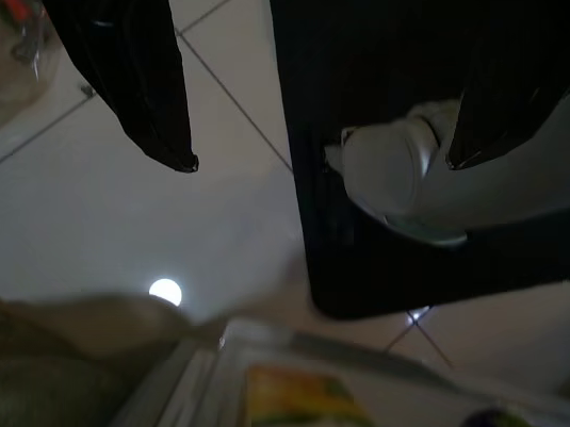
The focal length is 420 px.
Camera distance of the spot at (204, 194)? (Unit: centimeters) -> 67.4 centimeters
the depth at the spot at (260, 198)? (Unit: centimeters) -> 68.3 centimeters
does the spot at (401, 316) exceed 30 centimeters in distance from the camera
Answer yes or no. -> Yes
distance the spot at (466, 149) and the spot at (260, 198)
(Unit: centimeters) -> 58.1 centimeters
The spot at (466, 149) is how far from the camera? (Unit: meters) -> 0.109 meters
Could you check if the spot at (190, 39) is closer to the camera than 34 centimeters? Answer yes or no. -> No
